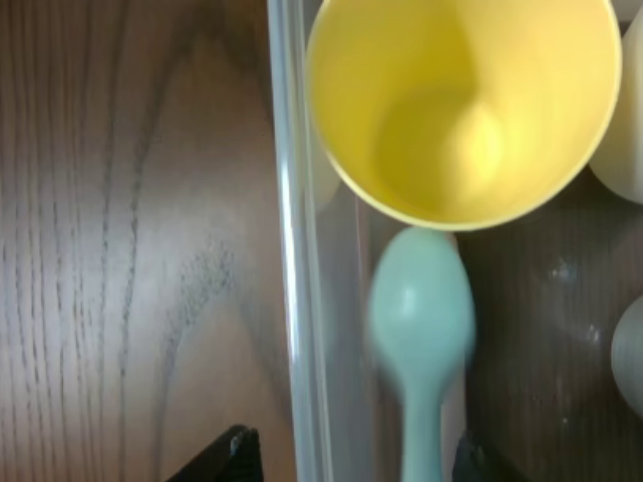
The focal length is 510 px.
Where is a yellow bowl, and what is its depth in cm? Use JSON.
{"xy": [462, 87], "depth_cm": 19.6}
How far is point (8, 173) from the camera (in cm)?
22.7
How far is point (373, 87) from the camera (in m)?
0.177
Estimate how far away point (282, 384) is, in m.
0.217
